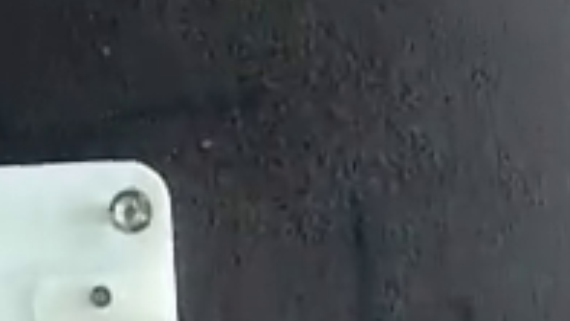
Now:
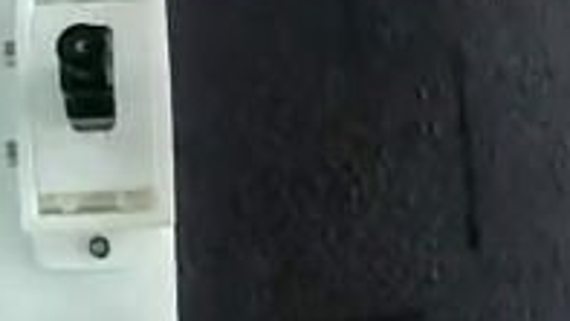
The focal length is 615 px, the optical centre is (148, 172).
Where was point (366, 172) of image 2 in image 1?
out of view
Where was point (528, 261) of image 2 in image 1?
out of view
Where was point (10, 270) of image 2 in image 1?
out of view
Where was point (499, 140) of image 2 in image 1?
out of view
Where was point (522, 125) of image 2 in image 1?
out of view
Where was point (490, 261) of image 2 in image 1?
out of view
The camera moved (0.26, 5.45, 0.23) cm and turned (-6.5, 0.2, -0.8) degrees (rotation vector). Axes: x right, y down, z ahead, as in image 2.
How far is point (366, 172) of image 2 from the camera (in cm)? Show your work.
Same point in image 1: out of view, so can't triangulate
Estimated depth ≈ 14.8 cm
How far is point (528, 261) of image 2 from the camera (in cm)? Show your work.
Same point in image 1: out of view, so can't triangulate
Estimated depth ≈ 15.2 cm
